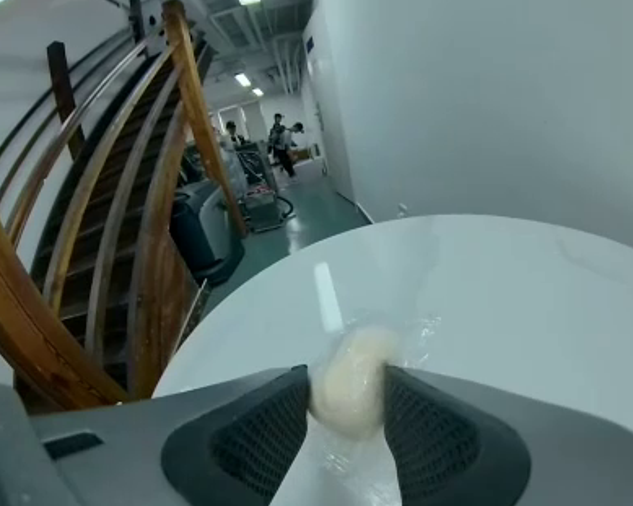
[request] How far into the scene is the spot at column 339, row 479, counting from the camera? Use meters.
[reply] 0.117
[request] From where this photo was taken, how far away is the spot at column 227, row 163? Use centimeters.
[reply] 243.1
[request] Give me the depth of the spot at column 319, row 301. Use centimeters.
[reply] 26.4
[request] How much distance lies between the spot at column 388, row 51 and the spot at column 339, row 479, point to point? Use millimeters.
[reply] 1224
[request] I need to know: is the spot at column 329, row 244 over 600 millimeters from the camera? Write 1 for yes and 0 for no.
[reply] 0
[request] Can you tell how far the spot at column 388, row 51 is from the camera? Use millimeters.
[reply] 815
